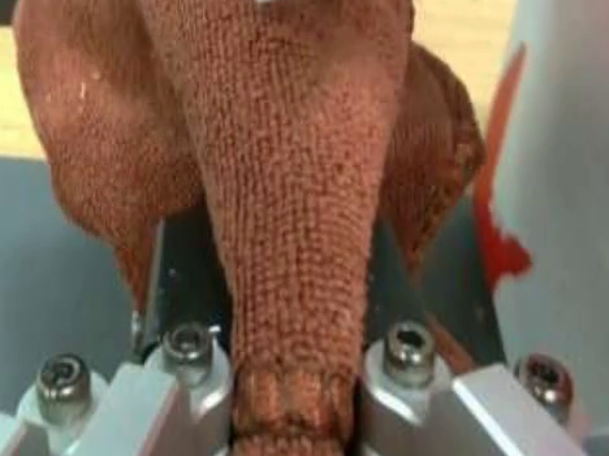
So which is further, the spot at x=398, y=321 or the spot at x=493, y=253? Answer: the spot at x=493, y=253
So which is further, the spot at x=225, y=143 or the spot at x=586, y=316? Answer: the spot at x=586, y=316
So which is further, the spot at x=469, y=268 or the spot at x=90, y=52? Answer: the spot at x=469, y=268
